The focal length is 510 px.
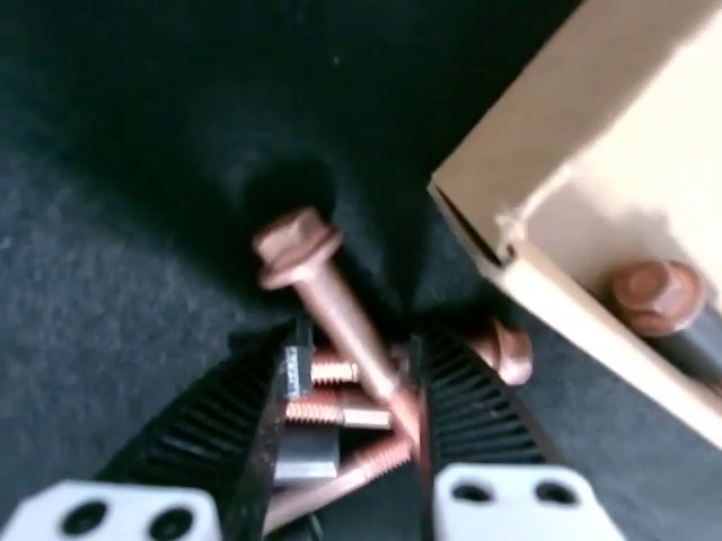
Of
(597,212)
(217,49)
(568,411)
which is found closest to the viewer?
(217,49)

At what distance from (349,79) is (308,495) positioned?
0.107 meters

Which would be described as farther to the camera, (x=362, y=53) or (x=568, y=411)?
(x=568, y=411)

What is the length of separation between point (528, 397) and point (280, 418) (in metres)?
0.079

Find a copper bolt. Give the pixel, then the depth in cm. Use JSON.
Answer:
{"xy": [322, 293], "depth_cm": 11.2}

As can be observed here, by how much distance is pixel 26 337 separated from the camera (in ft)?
0.408

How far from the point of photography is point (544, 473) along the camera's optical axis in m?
0.078

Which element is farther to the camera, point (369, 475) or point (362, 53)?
point (369, 475)

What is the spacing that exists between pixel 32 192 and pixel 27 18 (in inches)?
1.36

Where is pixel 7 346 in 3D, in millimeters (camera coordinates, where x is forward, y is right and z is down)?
(125, -87, 18)

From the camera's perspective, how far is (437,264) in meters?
0.129

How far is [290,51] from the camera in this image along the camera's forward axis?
0.104 metres

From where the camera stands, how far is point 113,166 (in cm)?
10.9

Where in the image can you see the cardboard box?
(587, 169)

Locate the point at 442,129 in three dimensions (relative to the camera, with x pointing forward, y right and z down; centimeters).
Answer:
(11.4, 1.8, -3.2)

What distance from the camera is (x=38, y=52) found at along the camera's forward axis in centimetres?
9.9

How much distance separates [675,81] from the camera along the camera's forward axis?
115 mm

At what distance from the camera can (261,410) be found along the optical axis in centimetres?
9.7

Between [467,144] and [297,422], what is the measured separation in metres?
0.078
